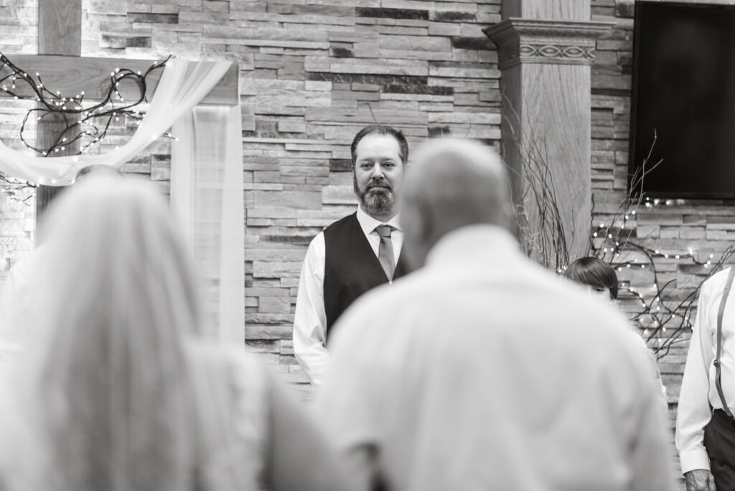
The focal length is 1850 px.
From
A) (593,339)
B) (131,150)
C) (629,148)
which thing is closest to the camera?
(593,339)

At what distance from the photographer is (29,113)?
28.3 ft

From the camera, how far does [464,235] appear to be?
2.80 meters

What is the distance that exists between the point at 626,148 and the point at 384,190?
363 cm

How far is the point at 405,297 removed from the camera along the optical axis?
2.69 m

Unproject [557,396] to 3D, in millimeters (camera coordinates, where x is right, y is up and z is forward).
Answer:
(268, -213, 2616)

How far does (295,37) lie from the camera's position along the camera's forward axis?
357 inches

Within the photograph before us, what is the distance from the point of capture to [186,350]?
229 cm

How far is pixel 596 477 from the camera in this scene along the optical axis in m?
2.65

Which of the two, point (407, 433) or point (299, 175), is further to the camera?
point (299, 175)

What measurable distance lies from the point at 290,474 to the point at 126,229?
40cm

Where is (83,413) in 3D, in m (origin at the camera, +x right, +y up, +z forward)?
(-0.34, -0.20, 2.24)

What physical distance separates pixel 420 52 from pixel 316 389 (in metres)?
3.12

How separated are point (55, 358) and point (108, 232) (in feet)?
0.58

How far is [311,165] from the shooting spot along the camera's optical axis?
9.05 metres

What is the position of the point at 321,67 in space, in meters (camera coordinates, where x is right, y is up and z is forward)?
(-0.23, 0.87, 9.09)

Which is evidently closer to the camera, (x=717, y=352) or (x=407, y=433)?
(x=407, y=433)

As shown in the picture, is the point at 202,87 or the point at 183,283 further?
the point at 202,87

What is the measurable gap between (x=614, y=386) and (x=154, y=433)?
29.8 inches

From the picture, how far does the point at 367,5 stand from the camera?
9.23 meters

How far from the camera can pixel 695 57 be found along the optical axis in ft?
31.0

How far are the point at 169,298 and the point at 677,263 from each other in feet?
24.9

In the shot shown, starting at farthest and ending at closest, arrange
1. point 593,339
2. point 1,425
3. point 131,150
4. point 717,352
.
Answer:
point 131,150, point 717,352, point 593,339, point 1,425
